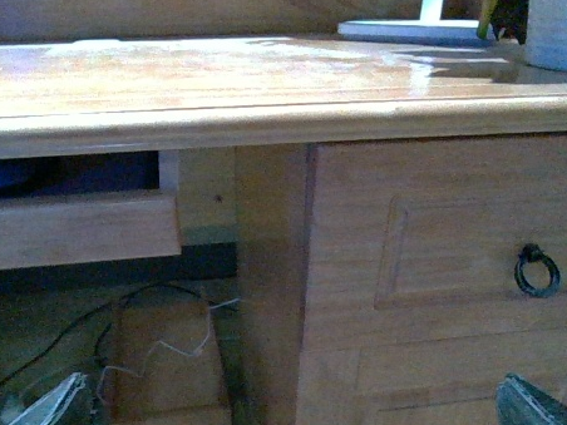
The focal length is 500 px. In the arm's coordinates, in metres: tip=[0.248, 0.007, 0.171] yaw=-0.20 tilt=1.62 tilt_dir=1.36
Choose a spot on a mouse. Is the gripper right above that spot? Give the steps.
Mouse: at (11, 177)
Going straight down, the gripper lands at: (288, 398)
Gap right in the image ≈ -0.169 m
Gap up in the image ≈ 0.253 m
Image right, in the arm's axes = (cos(yaw), sin(yaw)) = (cos(-0.20), sin(-0.20)) = (0.980, -0.199)
Image up, in the arm's axes = (-sin(yaw), cos(yaw)) = (0.199, 0.980)
Move = gap right × image right + gap up × image up = -0.169 × (0.980, -0.199) + 0.253 × (0.199, 0.980) = (-0.115, 0.282) m
New position = tip + move = (0.248, 0.007) + (-0.115, 0.282) = (0.133, 0.289) m
Distance to move = √((-0.115)² + 0.282²) = 0.305 m
Lined up (within 0.02 m)? 0.305 ≥ 0.02, so no
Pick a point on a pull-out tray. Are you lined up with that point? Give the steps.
Pull-out tray: at (11, 232)
Going straight down, the gripper lands at: (288, 398)
Gap right in the image ≈ -0.170 m
Gap up in the image ≈ 0.235 m
Image right, in the arm's axes = (cos(yaw), sin(yaw)) = (cos(-0.20), sin(-0.20)) = (0.980, -0.199)
Image up, in the arm's axes = (-sin(yaw), cos(yaw)) = (0.199, 0.980)
Move = gap right × image right + gap up × image up = -0.170 × (0.980, -0.199) + 0.235 × (0.199, 0.980) = (-0.120, 0.264) m
New position = tip + move = (0.248, 0.007) + (-0.120, 0.264) = (0.128, 0.271) m
Distance to move = √((-0.120)² + 0.264²) = 0.290 m
Lined up (within 0.02 m)? 0.290 ≥ 0.02, so no
